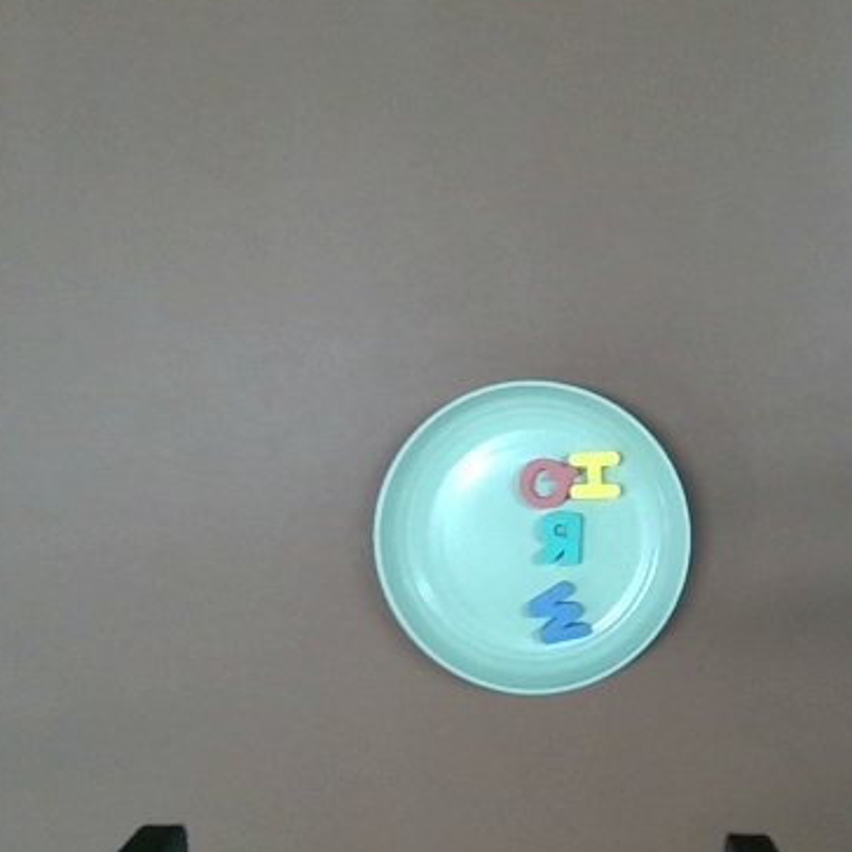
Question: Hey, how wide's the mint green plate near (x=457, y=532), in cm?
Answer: 19.9

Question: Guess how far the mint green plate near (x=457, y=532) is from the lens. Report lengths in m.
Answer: 0.593

